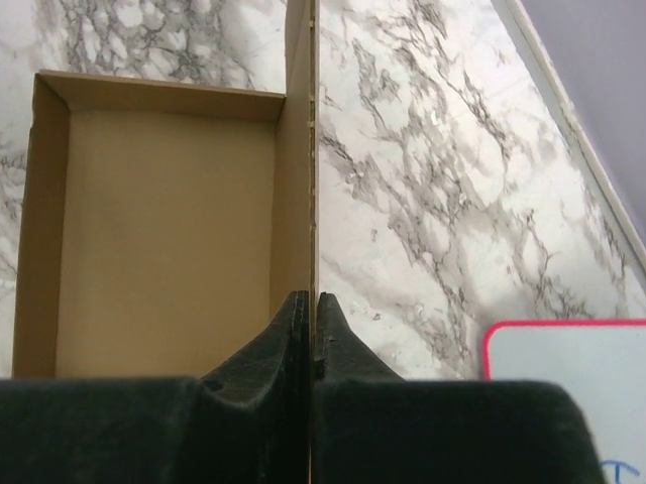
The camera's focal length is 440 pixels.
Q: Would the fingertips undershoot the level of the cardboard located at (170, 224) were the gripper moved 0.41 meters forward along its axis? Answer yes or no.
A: no
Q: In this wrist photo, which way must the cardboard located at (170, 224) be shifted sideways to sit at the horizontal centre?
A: right
